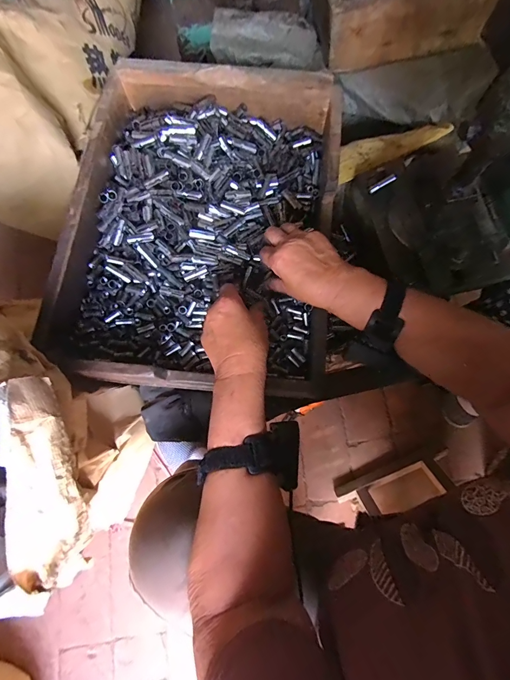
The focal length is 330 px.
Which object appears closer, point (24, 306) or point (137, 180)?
point (137, 180)

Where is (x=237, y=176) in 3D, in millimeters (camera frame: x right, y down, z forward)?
(-25, -243, 493)

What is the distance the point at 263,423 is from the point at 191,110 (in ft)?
1.479

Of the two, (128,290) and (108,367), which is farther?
(128,290)

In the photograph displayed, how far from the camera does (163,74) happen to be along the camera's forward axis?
463mm

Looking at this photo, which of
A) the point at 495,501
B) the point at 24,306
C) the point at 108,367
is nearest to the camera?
the point at 495,501

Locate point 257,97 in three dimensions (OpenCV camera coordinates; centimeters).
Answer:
(0.4, -35.6, 48.8)

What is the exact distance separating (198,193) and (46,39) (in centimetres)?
46.3

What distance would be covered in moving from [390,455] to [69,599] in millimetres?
780

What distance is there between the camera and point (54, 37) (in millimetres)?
605

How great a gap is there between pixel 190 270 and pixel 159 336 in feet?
0.354

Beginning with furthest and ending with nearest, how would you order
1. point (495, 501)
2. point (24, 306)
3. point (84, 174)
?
point (24, 306) > point (84, 174) > point (495, 501)

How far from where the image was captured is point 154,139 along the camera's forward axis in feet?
1.527

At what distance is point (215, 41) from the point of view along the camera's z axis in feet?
1.761

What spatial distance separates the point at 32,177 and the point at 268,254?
1.647ft

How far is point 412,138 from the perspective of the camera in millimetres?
559

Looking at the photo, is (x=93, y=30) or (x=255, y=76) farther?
(x=93, y=30)

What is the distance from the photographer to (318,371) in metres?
0.436

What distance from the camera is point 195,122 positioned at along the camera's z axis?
0.475 m

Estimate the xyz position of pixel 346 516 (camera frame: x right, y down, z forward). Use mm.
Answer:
(207, 400, 752)

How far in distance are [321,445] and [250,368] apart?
0.533m

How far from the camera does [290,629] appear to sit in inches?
10.10

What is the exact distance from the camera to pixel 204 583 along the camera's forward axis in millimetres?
281
